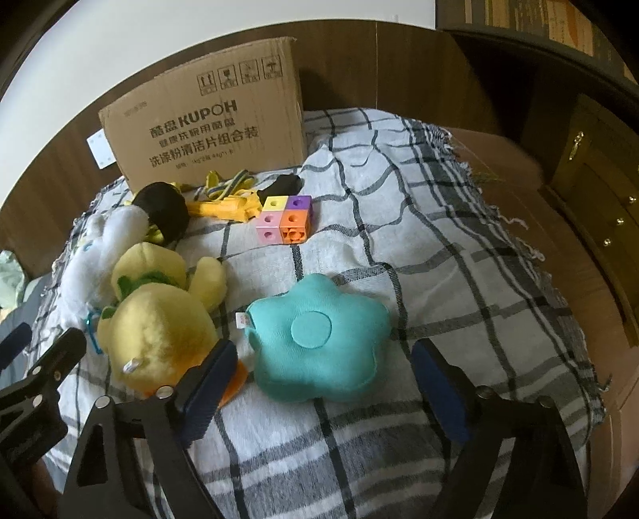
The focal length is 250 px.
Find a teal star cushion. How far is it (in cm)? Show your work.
Position in the image: (320, 335)
Opposite edges: (248, 338), (388, 336)
Size in pixels = √((388 − 248)² + (338 − 336)²) = 140 px
True size ≈ 7.2 cm
Depth = focal length × true size / size in pixels = 250 × 7.2 / 140 = 12.9 cm
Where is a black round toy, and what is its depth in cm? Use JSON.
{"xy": [164, 208], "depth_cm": 18.2}
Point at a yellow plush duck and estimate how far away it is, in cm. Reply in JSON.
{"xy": [160, 319], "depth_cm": 9.0}
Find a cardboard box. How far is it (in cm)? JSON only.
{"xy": [208, 120], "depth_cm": 19.7}
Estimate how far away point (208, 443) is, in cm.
10.5
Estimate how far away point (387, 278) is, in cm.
15.4
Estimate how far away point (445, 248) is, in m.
0.16
